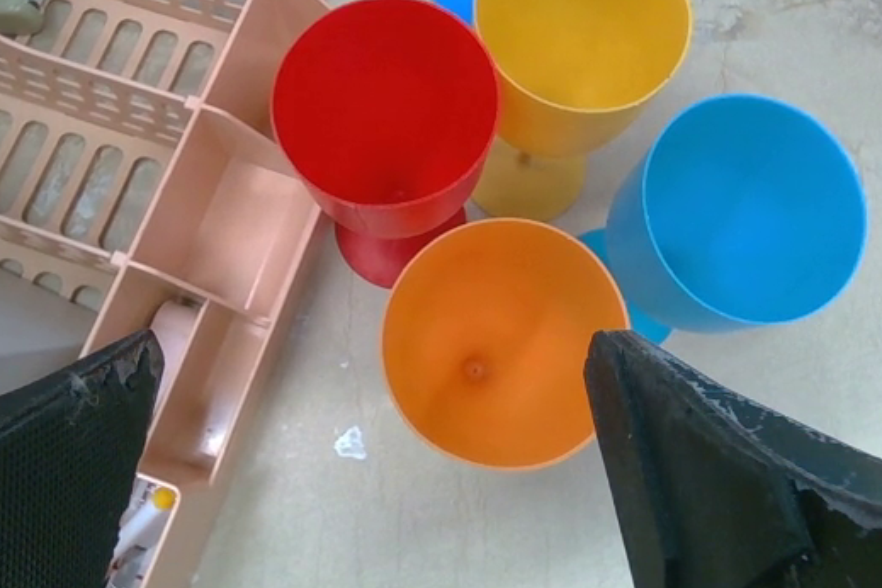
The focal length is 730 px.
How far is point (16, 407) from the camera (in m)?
0.099
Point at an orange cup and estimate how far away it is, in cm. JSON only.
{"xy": [503, 296], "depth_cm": 31.0}
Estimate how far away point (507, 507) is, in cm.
37.9
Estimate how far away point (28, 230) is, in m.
0.326
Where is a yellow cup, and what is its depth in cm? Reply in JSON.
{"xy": [583, 4], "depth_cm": 32.7}
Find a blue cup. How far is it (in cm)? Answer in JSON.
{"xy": [729, 245], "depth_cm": 32.5}
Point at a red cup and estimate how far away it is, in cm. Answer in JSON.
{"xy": [383, 96], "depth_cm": 31.8}
